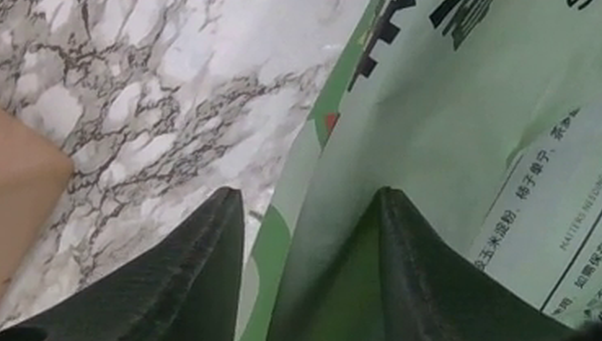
Q1. Ranking the spot at (509, 247) and the spot at (384, 301) by distance from the camera, which comes out farther?
A1. spot at (509, 247)

Q2. Looking at this photo, is the spot at (310, 323) farther from the camera than the spot at (584, 315)? Yes or no?
A2. No.

Q3. Report the depth value at the spot at (320, 186). Give it in inches.
A3. 5.2

Q4. Say whether the spot at (566, 90) sits closer to the lens than the spot at (61, 206) does. Yes or no?
A4. Yes.

Q5. What's the length of the vector from the spot at (509, 247) to the spot at (310, 323) in inches?
A5. 2.6

